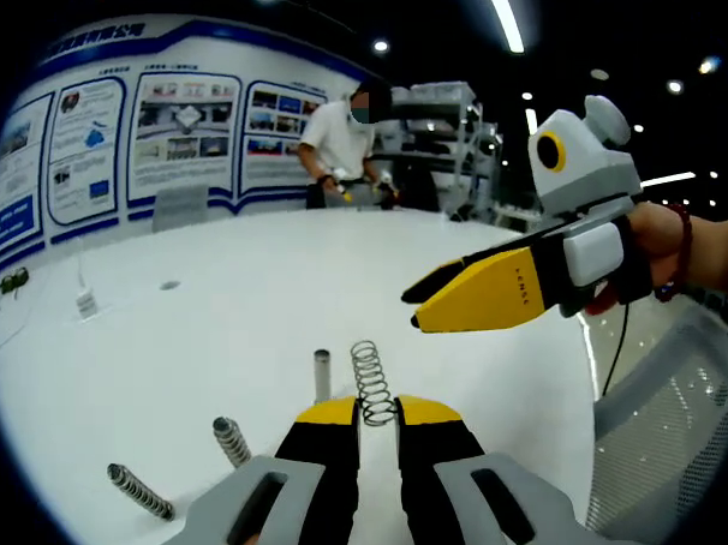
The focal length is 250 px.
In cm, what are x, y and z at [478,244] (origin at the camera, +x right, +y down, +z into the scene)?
(41.5, -10.4, 85.5)

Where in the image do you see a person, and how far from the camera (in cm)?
[340,145], 138.6 cm

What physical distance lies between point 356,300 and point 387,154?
243.0cm

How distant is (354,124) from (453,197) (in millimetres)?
1125

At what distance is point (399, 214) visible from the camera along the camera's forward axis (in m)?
1.41

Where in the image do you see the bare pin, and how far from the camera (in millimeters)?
(322, 373), 170 millimeters

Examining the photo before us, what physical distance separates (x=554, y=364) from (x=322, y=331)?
11.72 inches

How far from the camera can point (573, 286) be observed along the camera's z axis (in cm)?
7.8

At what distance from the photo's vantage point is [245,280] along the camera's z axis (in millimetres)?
410

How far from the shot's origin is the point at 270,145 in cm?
209.2

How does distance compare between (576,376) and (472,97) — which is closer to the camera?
(576,376)

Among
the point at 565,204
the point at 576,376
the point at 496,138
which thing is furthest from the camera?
the point at 496,138

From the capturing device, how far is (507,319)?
0.274 ft

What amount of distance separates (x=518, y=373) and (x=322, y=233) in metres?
0.67

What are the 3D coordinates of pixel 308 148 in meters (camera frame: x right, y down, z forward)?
(-0.329, -0.726, 1.338)

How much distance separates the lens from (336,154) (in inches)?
55.12

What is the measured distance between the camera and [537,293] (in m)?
0.08

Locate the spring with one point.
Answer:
(370,385)

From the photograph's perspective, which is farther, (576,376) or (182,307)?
(182,307)

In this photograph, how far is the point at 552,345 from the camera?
0.28 metres
